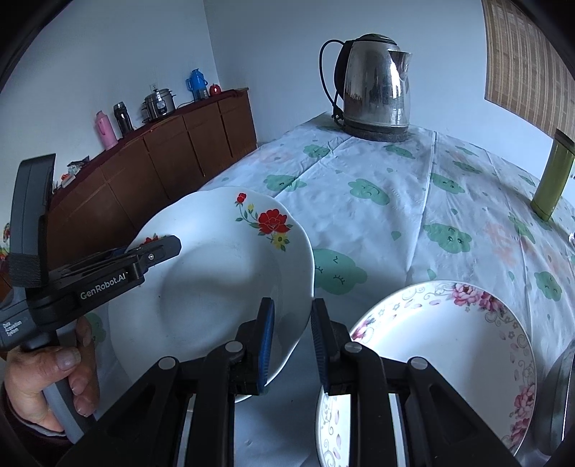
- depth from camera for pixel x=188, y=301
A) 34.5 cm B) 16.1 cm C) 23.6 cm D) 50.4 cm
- B)
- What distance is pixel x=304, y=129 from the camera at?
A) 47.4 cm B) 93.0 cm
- A)
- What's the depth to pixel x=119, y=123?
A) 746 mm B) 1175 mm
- B)
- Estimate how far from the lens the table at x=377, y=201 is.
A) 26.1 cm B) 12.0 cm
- A)
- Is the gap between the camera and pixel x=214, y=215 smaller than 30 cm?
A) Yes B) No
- A)
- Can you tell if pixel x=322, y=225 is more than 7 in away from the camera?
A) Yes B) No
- A)
